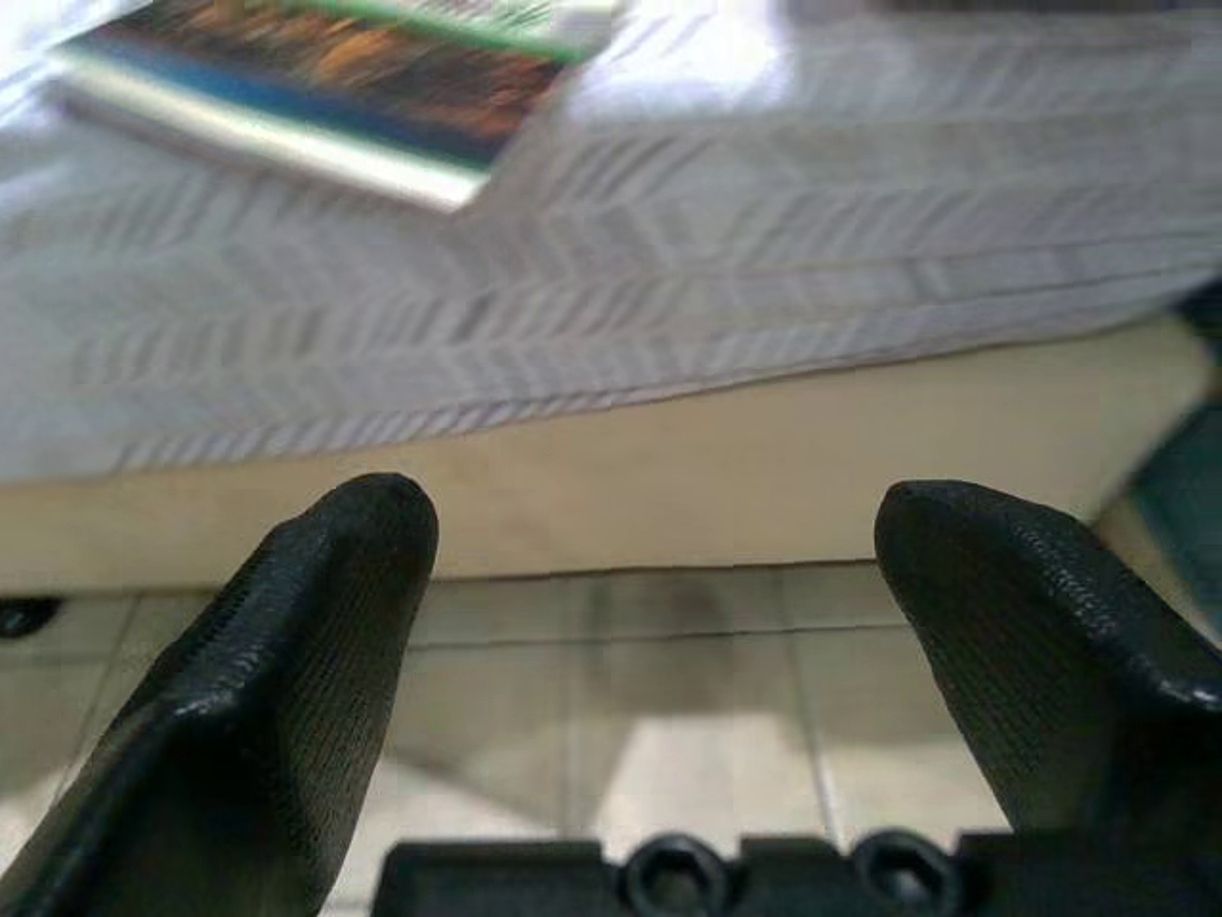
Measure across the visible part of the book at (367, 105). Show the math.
Real size ≈ 20.0 cm
Endpoints: (73, 105), (533, 105)
Size in the image = 533 - 73 = 460 px
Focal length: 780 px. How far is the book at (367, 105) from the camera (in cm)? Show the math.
Distance from the camera = focal length · real size / size in the image = 780 · 20.0 / 460 = 33.9 cm
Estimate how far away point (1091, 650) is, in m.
0.063
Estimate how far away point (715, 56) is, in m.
0.333
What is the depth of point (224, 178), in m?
0.341
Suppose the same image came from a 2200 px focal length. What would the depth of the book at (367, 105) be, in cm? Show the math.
Distance from the camera = focal length · real size / size in the image = 2200 · 20.0 / 460 = 95.7 cm
